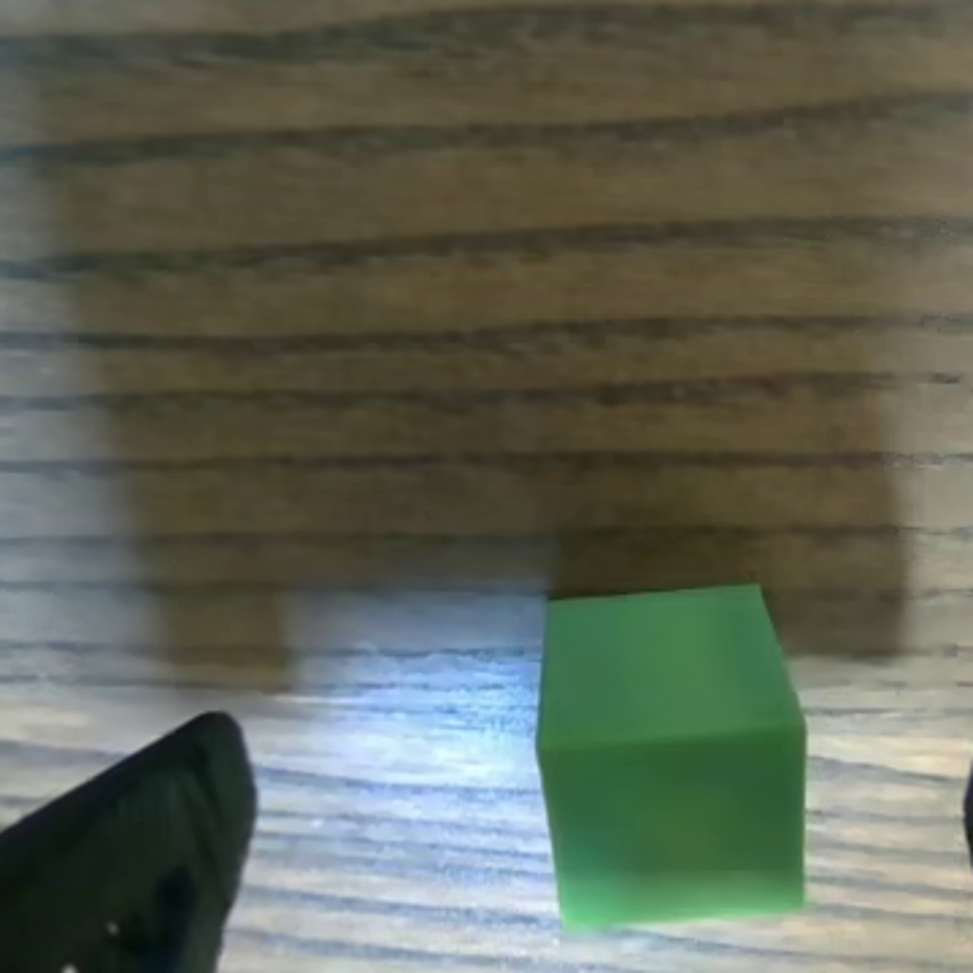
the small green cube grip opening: 2.7 centimeters
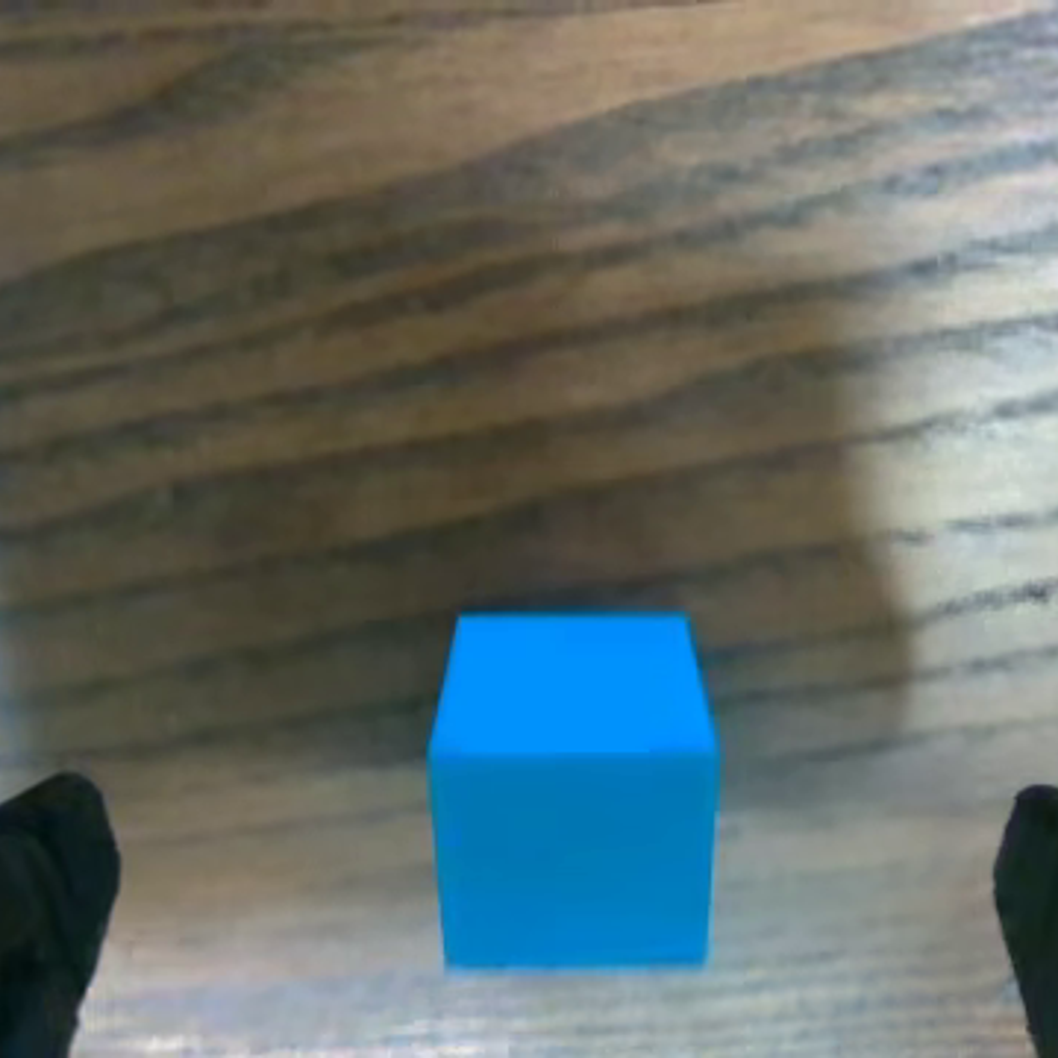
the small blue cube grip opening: 2.5 centimeters
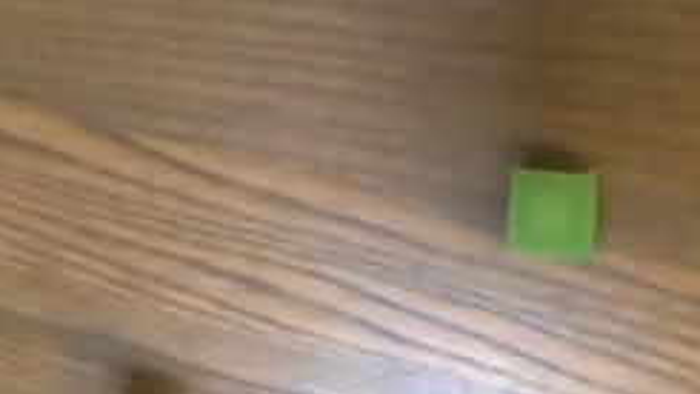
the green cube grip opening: 2.7 centimeters
